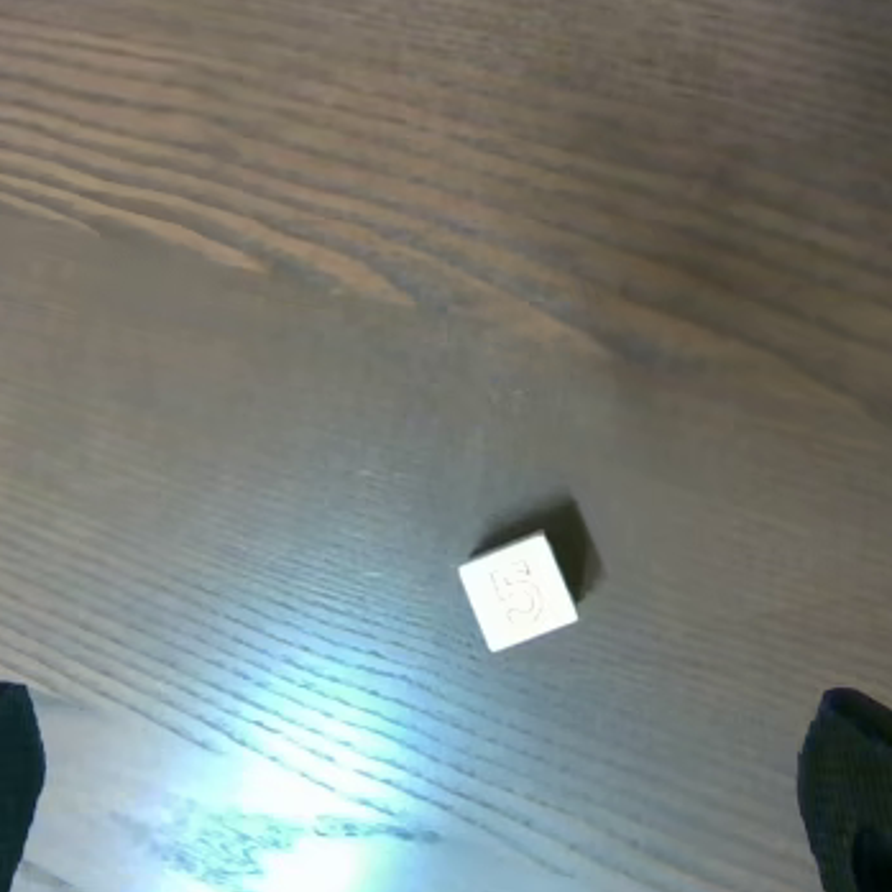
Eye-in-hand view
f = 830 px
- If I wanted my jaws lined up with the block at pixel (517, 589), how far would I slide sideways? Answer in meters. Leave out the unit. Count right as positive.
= 0.034
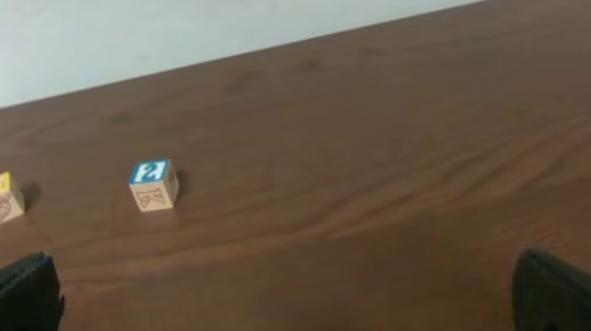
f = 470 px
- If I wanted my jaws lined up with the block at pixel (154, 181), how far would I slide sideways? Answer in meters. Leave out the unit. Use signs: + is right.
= -0.100
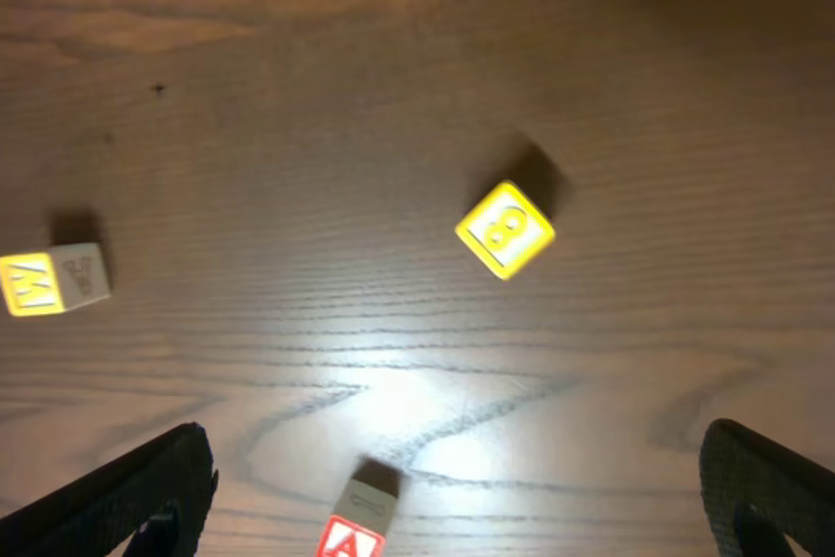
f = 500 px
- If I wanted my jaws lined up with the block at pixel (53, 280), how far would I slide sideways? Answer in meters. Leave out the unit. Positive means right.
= -0.190
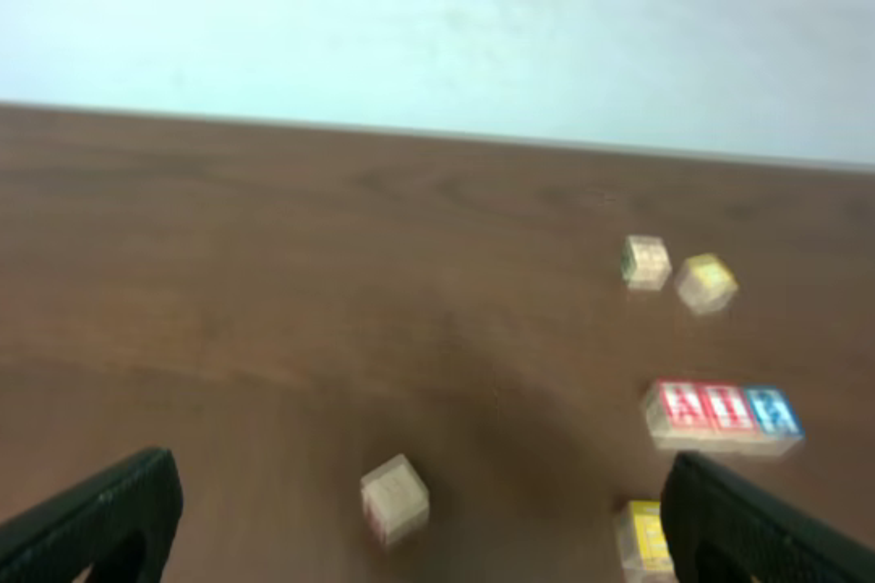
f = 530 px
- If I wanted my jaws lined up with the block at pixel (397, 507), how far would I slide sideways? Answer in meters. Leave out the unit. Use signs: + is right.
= -0.011
